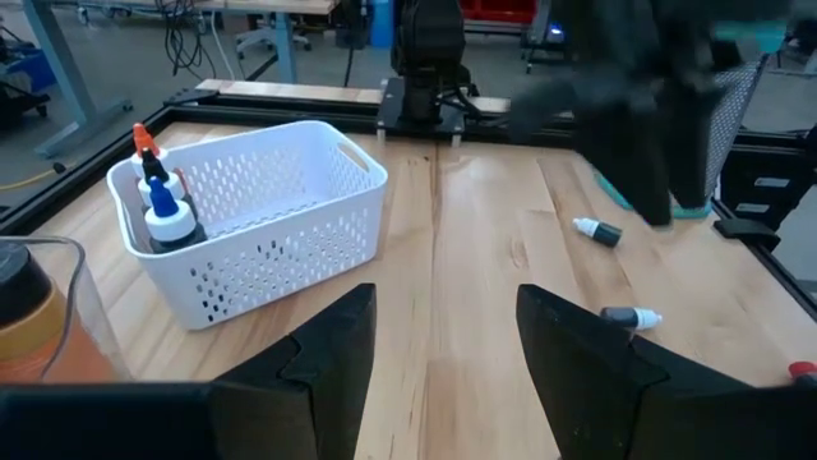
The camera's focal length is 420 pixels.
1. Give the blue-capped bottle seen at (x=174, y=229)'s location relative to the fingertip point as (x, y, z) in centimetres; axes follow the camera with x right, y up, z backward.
(-16.2, 2.2, -15.4)
